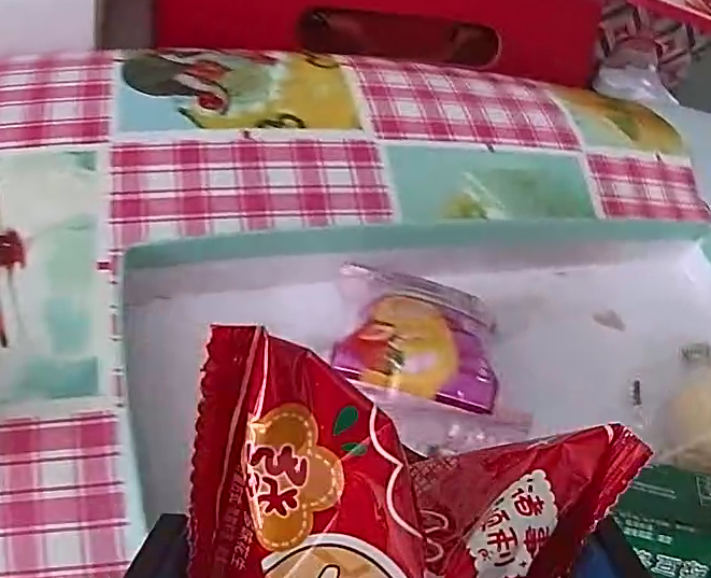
> In this picture, how far from the camera is the spot at pixel (530, 541)? No need to be exact.
approximately 10 cm
> Tell me the distance from the camera to the spot at pixel (139, 102). No need to be exact.
approximately 29 cm
> Let me know the depth of the spot at pixel (275, 465). No need to be exact.
approximately 10 cm
> How far from the camera would you say the spot at pixel (41, 389) is? No need to be exact.
approximately 21 cm
> Which is the more distant of the spot at pixel (245, 503) and the spot at pixel (69, 376)?
the spot at pixel (69, 376)
> The spot at pixel (317, 346) — depth? No need to be exact.
approximately 25 cm
> In the actual world, the spot at pixel (245, 503) is how far from the spot at pixel (317, 346)? No need to be exact.
approximately 15 cm
